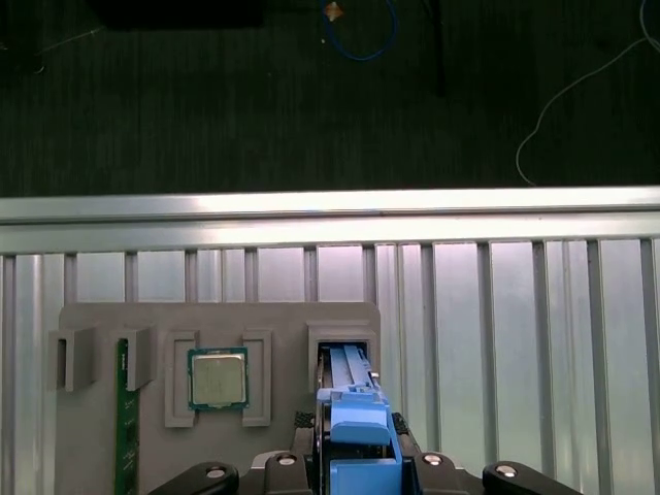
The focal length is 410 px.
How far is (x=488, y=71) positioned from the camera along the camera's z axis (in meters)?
1.15

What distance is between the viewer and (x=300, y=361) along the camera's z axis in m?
0.26

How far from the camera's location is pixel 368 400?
129 millimetres

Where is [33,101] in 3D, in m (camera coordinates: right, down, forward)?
(-0.794, -0.403, 1.079)

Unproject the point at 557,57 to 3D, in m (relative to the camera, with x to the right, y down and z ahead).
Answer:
(0.658, -0.564, 1.168)

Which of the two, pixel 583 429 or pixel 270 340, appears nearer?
pixel 270 340

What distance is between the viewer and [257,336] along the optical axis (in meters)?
0.26

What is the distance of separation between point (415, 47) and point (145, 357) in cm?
115.2

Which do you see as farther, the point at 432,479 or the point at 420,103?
the point at 420,103

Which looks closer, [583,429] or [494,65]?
[583,429]

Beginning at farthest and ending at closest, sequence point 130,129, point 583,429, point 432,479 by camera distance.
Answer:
point 130,129, point 583,429, point 432,479

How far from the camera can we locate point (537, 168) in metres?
1.15

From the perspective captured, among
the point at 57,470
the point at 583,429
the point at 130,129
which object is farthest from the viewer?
the point at 130,129

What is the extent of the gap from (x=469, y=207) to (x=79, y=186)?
1105mm

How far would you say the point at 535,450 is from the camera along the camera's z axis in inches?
10.94

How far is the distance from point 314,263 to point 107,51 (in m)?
1.15

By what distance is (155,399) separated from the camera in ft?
0.85

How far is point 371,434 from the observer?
11.5 cm

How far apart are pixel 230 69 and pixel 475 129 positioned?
0.70 m

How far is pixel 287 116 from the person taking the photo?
1.11m

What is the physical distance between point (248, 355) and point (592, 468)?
0.25m

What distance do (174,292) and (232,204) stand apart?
0.07 meters

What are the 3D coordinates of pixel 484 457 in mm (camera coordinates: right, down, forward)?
(105, 140, 276)
